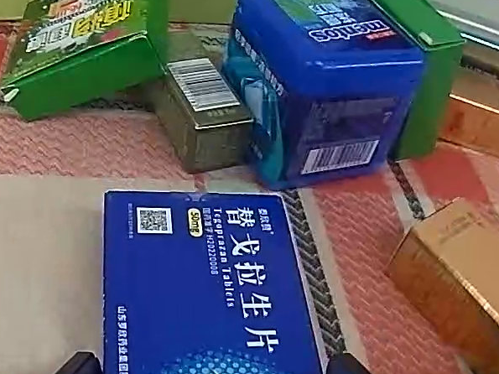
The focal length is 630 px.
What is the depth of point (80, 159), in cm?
22.0
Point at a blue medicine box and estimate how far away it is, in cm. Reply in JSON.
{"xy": [215, 319], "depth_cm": 15.1}
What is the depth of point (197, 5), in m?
0.28
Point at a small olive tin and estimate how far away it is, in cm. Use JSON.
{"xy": [202, 117], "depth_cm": 21.0}
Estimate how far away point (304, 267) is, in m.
0.20
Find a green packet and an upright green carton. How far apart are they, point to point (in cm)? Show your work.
Green packet: pixel (89, 42), depth ≈ 21.3 cm
Upright green carton: pixel (438, 91), depth ≈ 22.6 cm
Gap in the image plane ≈ 13.1 cm
Depth gap = 22.6 - 21.3 = 1.3 cm
Total distance = √(gap in the image plane² + depth gap²) = √(13.1² + 1.3²) = 13.2 cm
